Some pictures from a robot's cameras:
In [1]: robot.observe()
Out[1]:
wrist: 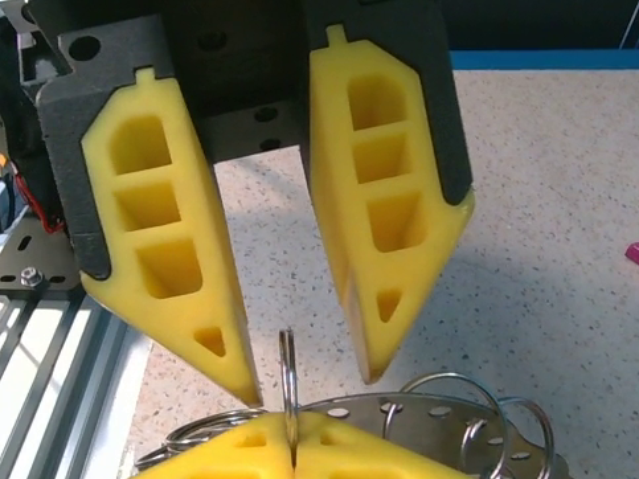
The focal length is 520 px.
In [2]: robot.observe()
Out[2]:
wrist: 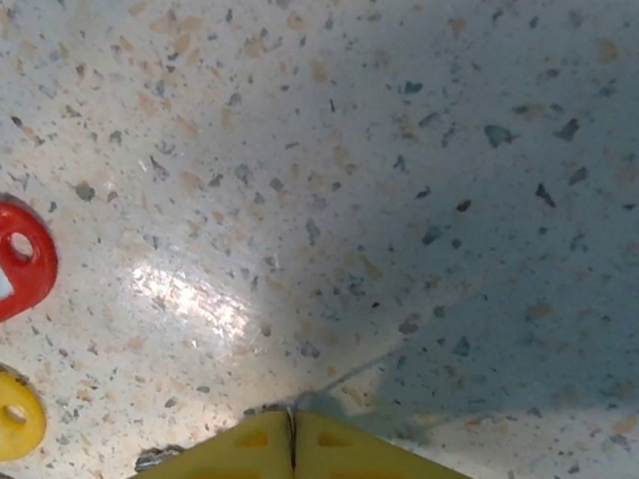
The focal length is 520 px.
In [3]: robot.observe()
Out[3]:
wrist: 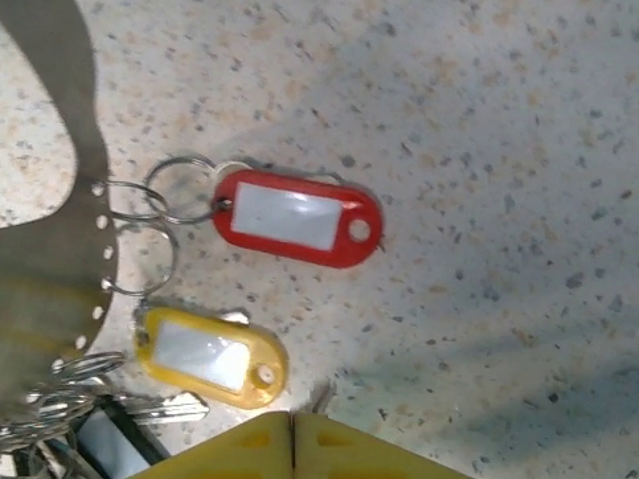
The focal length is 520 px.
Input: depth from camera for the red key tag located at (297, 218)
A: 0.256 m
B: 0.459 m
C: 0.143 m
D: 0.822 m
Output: C: 0.143 m
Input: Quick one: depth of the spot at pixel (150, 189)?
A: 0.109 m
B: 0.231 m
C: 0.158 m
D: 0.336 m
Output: C: 0.158 m
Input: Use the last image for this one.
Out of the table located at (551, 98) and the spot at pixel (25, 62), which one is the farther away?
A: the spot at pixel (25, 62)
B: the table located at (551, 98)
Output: A: the spot at pixel (25, 62)
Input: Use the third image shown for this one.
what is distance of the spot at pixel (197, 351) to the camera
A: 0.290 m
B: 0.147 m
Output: B: 0.147 m
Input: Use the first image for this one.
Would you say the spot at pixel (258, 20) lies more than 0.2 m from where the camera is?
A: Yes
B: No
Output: B: No
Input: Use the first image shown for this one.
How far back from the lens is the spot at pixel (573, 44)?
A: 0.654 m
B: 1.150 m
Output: A: 0.654 m
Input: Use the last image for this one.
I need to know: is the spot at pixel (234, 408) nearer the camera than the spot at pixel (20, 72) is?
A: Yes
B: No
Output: A: Yes
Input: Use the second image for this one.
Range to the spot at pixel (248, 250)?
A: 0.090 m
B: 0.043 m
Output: A: 0.090 m
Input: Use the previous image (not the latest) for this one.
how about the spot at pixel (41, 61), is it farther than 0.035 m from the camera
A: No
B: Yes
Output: B: Yes
